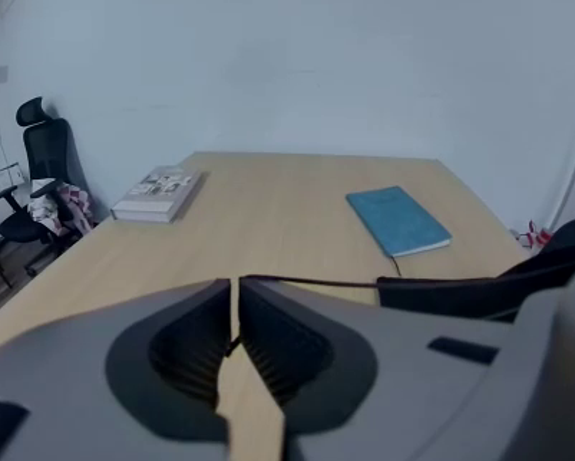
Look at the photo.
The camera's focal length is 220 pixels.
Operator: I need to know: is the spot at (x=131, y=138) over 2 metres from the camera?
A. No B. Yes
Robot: A
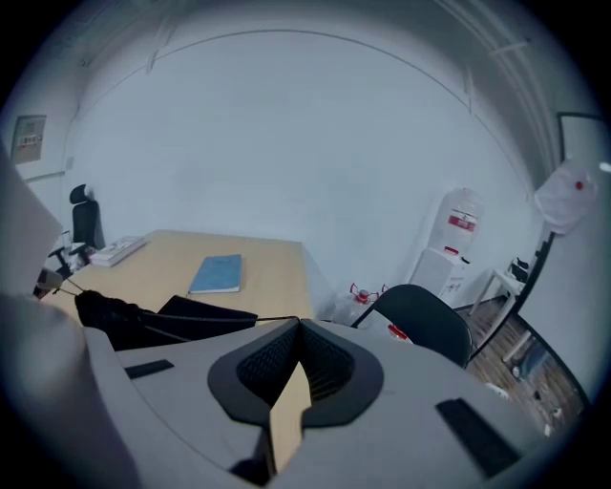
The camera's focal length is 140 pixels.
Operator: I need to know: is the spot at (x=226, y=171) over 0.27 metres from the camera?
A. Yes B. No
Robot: A
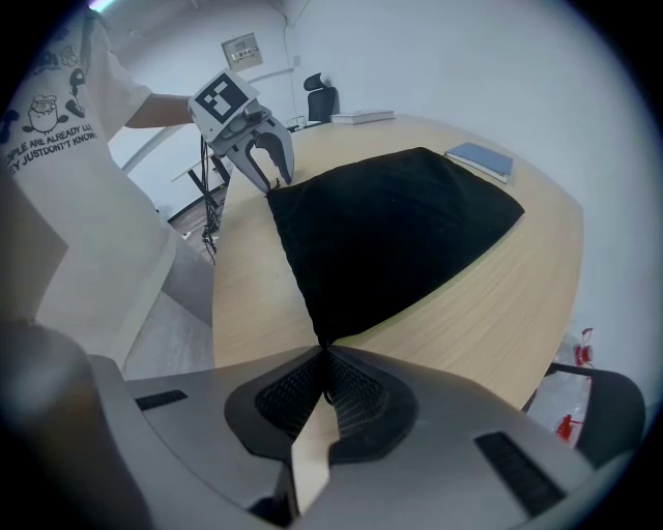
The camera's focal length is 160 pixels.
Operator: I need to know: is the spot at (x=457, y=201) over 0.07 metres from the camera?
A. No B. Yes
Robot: B
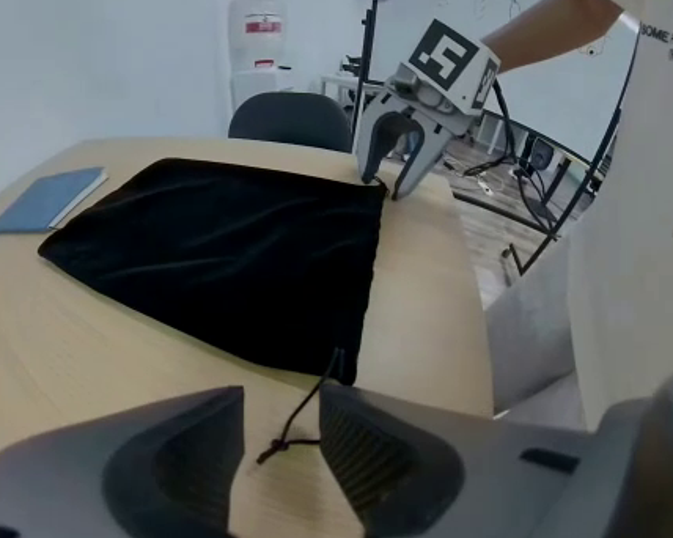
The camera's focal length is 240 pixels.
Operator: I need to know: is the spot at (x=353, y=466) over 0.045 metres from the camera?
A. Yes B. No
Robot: A
